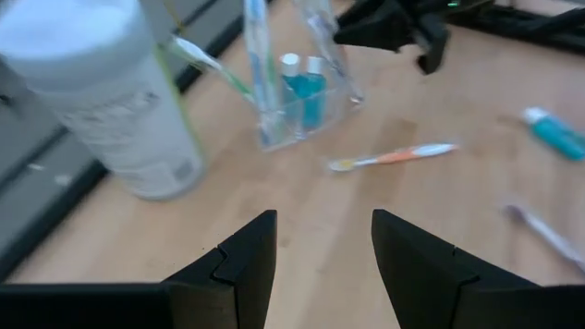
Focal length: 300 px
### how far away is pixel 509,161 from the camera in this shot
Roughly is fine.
404 millimeters

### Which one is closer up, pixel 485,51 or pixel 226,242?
pixel 226,242

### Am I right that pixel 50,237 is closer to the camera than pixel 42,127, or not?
yes

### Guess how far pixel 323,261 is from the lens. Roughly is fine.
332 millimeters

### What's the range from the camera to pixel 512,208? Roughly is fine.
366 millimeters

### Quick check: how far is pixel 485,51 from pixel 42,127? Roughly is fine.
1930 millimeters

